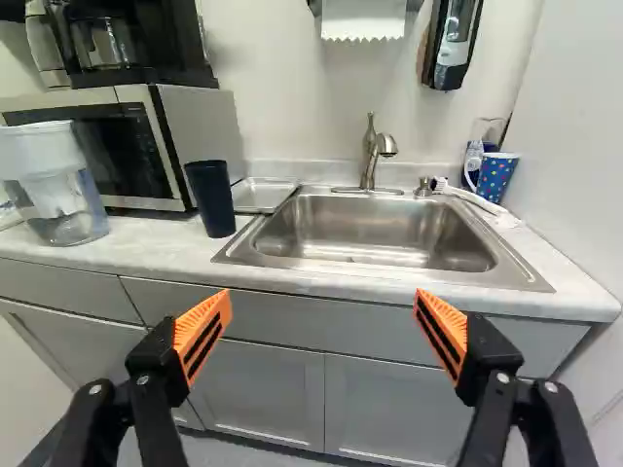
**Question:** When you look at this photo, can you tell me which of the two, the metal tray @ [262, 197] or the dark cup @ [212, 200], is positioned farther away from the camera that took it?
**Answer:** the metal tray

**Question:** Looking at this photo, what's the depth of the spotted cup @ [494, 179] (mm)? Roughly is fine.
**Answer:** 685 millimetres

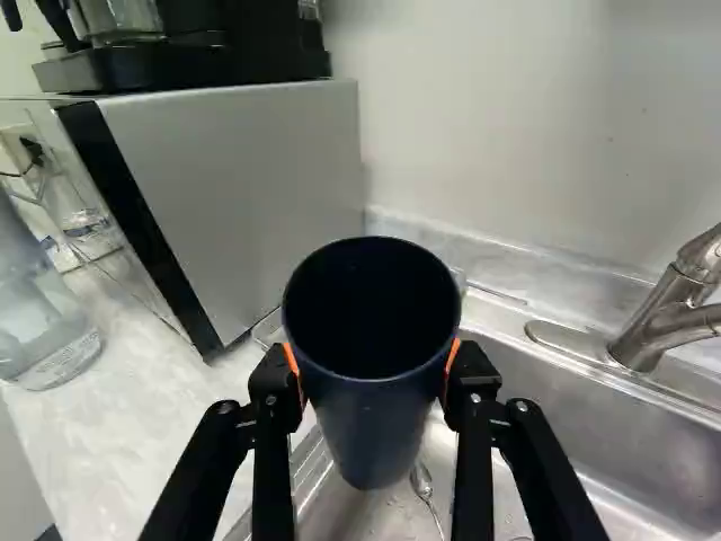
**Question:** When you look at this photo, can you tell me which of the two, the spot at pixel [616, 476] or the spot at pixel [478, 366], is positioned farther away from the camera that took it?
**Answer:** the spot at pixel [616, 476]

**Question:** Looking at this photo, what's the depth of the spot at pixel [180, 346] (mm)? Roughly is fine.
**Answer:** 419 millimetres

